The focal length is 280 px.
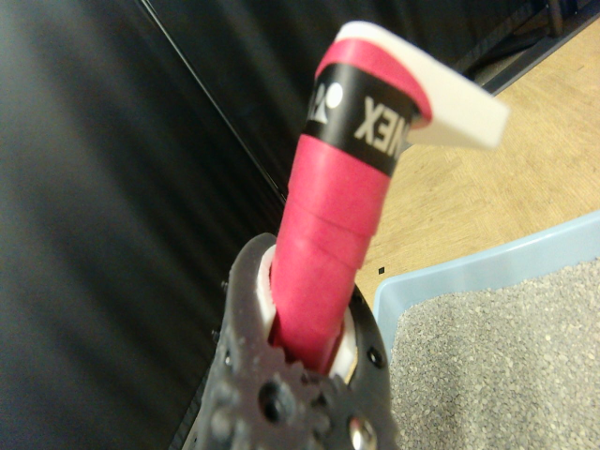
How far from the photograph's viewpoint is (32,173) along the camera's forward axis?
0.391m

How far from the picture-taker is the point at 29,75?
38.8 centimetres

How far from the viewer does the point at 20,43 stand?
382 millimetres
